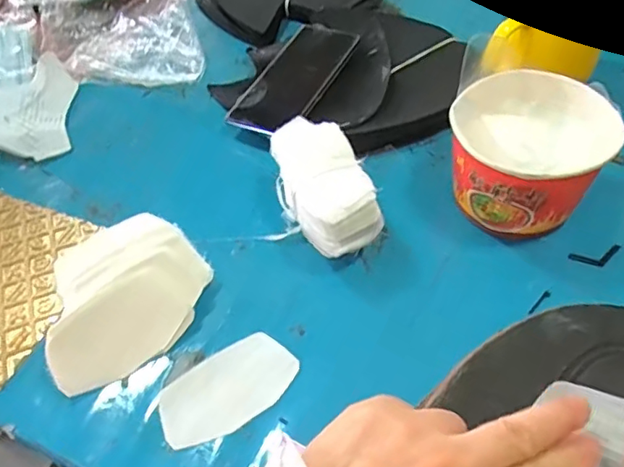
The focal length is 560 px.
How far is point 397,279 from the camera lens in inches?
17.08

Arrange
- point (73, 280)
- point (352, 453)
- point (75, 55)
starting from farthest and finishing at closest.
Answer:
point (75, 55)
point (73, 280)
point (352, 453)

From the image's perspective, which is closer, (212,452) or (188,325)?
(212,452)

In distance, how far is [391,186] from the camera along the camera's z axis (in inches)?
19.24

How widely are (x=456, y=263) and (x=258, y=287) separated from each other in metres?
0.16

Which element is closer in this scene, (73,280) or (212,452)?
(212,452)

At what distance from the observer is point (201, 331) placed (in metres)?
0.41

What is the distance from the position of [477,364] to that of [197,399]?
0.610 feet

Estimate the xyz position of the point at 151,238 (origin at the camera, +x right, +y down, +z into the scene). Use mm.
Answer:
(-120, 4, 420)

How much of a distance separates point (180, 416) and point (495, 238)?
27.6cm

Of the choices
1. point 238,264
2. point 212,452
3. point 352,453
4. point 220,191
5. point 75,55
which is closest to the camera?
point 352,453

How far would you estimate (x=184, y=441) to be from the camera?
36.3 cm

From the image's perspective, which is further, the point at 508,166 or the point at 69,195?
the point at 69,195

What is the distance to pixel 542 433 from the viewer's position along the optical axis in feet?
0.83

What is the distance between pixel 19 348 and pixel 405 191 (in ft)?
1.07

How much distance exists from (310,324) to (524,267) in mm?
171

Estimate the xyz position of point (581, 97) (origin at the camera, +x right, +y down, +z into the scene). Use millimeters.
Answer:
(210, -106, 437)

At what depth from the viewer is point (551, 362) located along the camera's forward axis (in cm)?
31.3

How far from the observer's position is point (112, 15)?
26.43 inches

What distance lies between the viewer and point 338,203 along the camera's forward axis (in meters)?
0.40

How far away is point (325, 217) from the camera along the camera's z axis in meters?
0.39

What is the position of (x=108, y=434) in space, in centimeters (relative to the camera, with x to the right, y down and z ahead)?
(-13.6, 13.5, 37.6)

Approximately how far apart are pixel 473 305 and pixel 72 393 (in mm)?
288
